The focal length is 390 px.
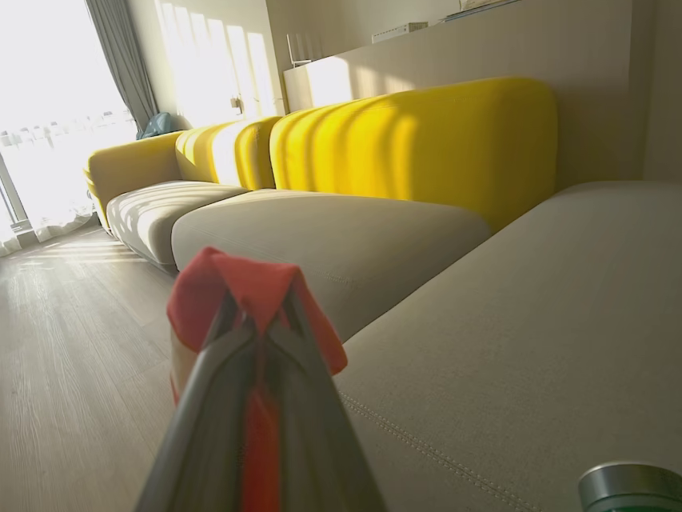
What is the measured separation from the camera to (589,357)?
54.8cm

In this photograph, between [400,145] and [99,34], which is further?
[99,34]

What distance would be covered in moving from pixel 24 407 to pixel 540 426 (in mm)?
1396

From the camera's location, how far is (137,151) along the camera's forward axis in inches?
99.96

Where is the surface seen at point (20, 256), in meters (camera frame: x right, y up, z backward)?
(-2.563, -0.018, -2.721)

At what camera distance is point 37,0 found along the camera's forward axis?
271.5 cm

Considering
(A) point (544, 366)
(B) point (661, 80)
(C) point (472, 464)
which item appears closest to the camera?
(C) point (472, 464)

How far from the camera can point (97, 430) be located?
0.99 metres

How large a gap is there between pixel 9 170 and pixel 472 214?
11.666 ft

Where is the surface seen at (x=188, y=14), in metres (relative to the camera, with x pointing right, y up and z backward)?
(-1.103, 1.771, -2.595)

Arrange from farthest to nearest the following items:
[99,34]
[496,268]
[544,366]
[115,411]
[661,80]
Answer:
[99,34], [661,80], [115,411], [496,268], [544,366]

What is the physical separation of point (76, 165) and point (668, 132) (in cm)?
381.2

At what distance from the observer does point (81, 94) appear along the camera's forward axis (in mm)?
3042

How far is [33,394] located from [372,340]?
1217mm

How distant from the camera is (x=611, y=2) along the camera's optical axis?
110.8cm

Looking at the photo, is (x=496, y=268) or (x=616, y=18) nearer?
(x=496, y=268)

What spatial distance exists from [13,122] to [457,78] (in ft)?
11.21

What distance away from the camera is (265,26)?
2095mm

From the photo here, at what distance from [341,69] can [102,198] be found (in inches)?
73.69

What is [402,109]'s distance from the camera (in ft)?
4.41

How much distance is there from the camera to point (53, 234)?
306.2cm

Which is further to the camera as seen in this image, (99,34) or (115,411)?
(99,34)

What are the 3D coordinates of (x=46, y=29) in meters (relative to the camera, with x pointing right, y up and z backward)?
(-2.492, 1.945, -2.796)
